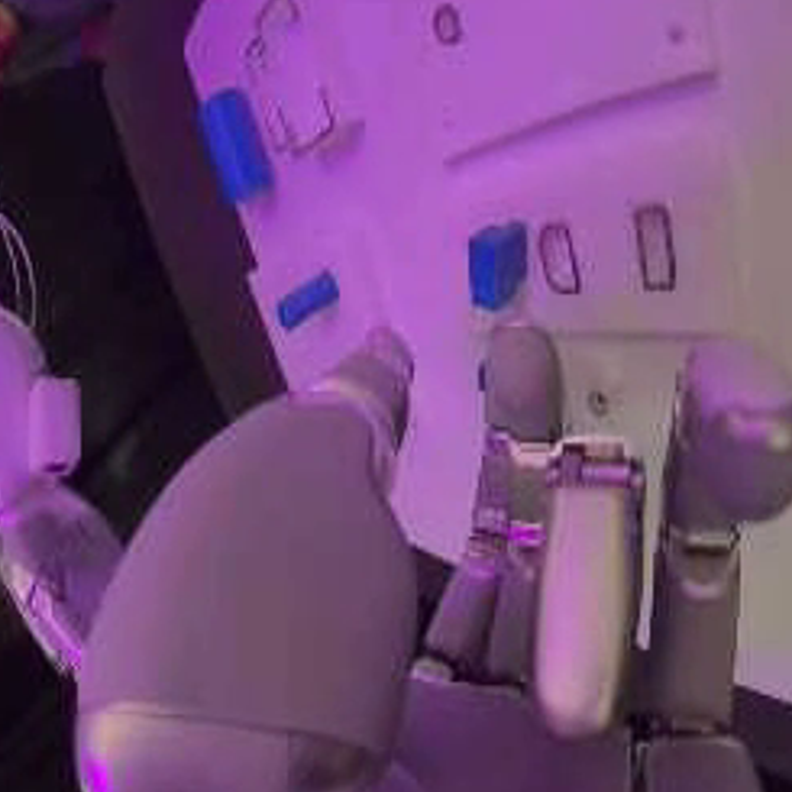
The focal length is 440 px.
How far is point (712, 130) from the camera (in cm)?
9.0
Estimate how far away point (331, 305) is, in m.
0.246
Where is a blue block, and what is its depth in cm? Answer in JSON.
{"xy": [231, 134], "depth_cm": 23.0}
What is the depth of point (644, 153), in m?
0.105
